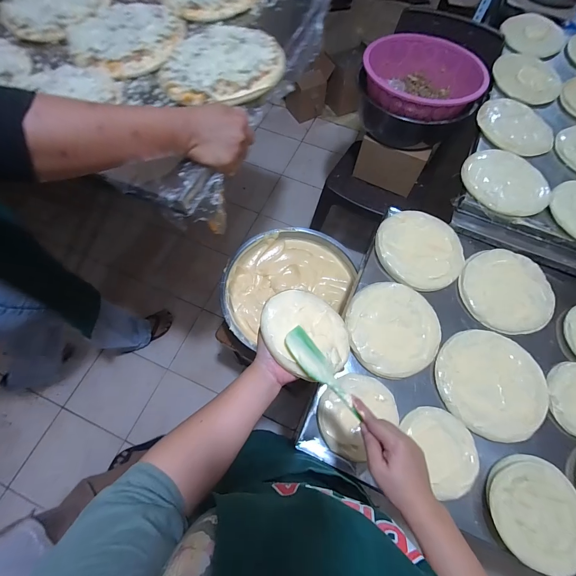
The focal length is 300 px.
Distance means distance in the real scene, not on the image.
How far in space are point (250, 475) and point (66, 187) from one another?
1580 millimetres

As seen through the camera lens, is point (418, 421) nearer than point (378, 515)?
No

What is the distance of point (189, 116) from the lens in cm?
39.1

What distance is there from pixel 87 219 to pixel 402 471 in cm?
171.3

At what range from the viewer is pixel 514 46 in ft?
3.152

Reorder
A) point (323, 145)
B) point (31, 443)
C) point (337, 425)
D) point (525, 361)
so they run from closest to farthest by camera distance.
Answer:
point (337, 425) < point (525, 361) < point (31, 443) < point (323, 145)

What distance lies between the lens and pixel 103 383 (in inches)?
49.15

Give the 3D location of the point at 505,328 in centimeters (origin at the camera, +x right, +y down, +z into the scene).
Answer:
(46.8, 8.8, 64.2)

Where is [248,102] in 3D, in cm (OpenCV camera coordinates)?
(-6.2, -29.0, 46.7)

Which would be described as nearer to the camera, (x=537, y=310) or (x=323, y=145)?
(x=537, y=310)

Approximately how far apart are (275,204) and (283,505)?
4.803 ft

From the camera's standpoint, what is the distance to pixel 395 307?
62.8 centimetres

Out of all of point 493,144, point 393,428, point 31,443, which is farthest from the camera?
point 31,443

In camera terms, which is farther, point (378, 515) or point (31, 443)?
point (31, 443)

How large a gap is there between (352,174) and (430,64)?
1.346 feet

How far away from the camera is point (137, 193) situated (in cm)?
41.9

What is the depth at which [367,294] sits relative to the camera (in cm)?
63.3

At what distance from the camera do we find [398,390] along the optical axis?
587mm

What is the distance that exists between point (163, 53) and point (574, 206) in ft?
2.982

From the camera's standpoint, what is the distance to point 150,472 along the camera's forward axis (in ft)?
1.019

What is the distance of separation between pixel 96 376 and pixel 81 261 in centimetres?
61.9

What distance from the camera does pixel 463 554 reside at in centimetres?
31.6

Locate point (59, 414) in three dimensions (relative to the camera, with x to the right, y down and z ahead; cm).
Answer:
(-91.7, 50.8, 119.7)
